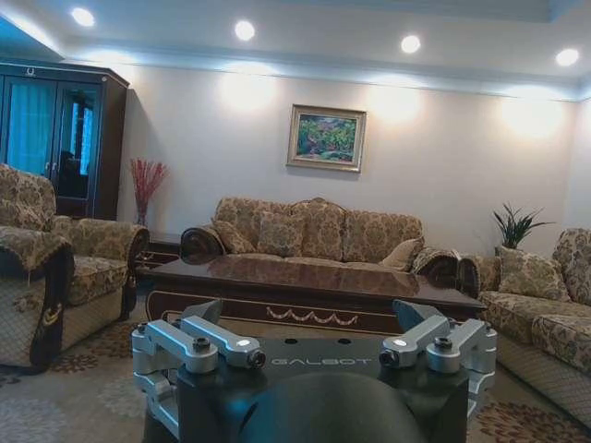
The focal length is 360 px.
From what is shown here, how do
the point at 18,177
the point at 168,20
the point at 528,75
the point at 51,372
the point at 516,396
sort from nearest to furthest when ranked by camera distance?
the point at 51,372, the point at 516,396, the point at 18,177, the point at 168,20, the point at 528,75

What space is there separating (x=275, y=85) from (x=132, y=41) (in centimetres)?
161.6

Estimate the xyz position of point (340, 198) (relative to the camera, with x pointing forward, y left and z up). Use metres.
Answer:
(3.905, -0.529, 0.268)

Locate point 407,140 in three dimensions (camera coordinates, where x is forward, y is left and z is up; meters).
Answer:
(3.869, -1.248, 0.890)

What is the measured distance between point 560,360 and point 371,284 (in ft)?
3.243

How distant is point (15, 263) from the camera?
59.43 inches

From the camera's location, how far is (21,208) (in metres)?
2.168

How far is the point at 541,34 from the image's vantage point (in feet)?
10.070

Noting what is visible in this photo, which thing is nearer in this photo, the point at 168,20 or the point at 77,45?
the point at 168,20

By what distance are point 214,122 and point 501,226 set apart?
10.484ft

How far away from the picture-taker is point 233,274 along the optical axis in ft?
6.461

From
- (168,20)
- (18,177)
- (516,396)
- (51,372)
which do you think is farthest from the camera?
(168,20)

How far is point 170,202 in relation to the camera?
3948mm

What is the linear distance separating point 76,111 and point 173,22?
130.1 centimetres

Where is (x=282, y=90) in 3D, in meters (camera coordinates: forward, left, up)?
(3.893, 0.097, 1.433)

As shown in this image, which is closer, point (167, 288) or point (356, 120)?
point (167, 288)

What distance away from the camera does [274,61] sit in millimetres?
3879

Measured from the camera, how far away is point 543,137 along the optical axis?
3.827 metres

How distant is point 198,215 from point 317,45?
84.64 inches

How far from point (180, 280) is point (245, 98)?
265.4cm

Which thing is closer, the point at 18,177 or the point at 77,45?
the point at 18,177

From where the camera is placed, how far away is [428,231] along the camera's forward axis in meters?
3.884

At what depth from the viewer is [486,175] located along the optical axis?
12.637 ft
